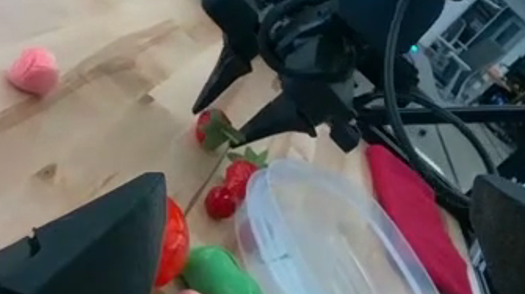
Question: Operator here: in the gripper camera, should I jog up or down to aim at the tupperware @ (342,266)?
Answer: down

Question: How far apart sideways are the gripper tips and the tupperware @ (342,266), and in what direction? Round it. Write numbers in words.
Answer: five centimetres right

Question: The tupperware @ (342,266): how far in front of the fingers, along the direction the hand points? Round it. Write numbers in words.
Answer: twenty-nine centimetres

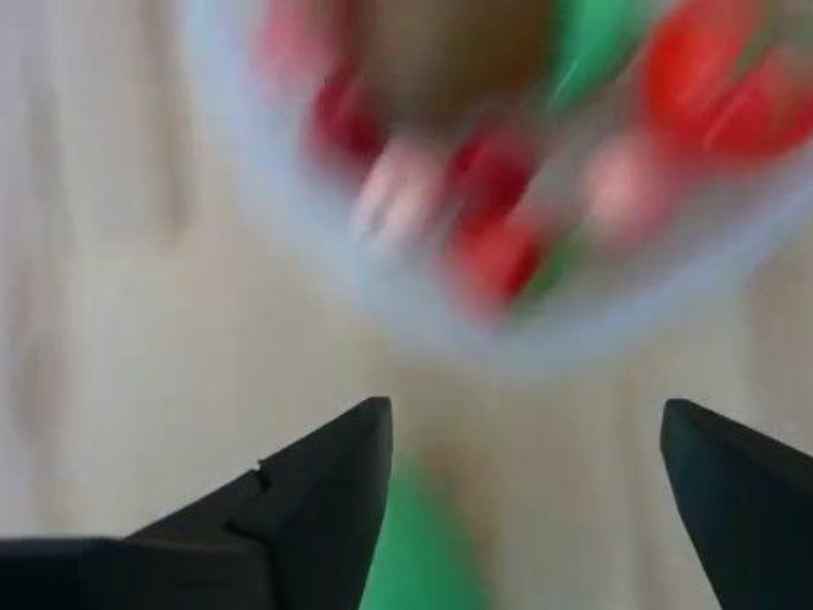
Question: Operator here: in the gripper camera, should I jog up or down to aim at the green elongated toy vegetable @ (415,563)?
Answer: down

Question: How far apart sideways are the gripper tips and the green elongated toy vegetable @ (415,563), and in what direction? Round it. Write numbers in words.
Answer: three centimetres left

Question: The green elongated toy vegetable @ (415,563): how far in front of the fingers, along the direction the hand points? Round it. Write numbers in words.
Answer: seven centimetres

